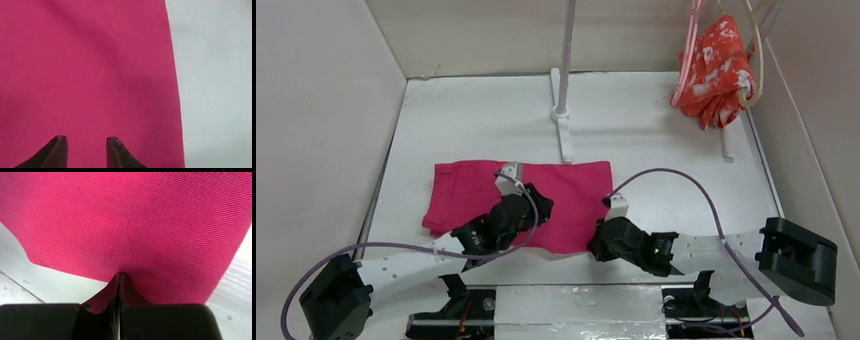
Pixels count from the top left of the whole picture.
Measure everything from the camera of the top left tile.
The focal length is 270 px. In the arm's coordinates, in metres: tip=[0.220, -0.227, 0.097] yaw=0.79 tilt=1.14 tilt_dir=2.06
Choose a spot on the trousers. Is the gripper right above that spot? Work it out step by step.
Trousers: pixel (10, 44)
Spot straight below the gripper: (35, 145)
Error right in the image ≈ -0.022 m
Error up in the image ≈ 0.079 m
Image right, in the arm's axes = (cos(yaw), sin(yaw)) = (cos(0.79), sin(0.79)) = (0.704, 0.710)
Image up, in the arm's axes = (-sin(yaw), cos(yaw)) = (-0.710, 0.704)
Move = error right × image right + error up × image up = -0.022 × (0.704, 0.710) + 0.079 × (-0.710, 0.704) = (-0.072, 0.040) m
Goal = tip + move = (0.220, -0.227) + (-0.072, 0.040) = (0.148, -0.187) m
Distance to move = √((-0.072)² + 0.040²) = 0.082 m
Lined up (within 0.02 m)? 0.082 ≥ 0.02, so no
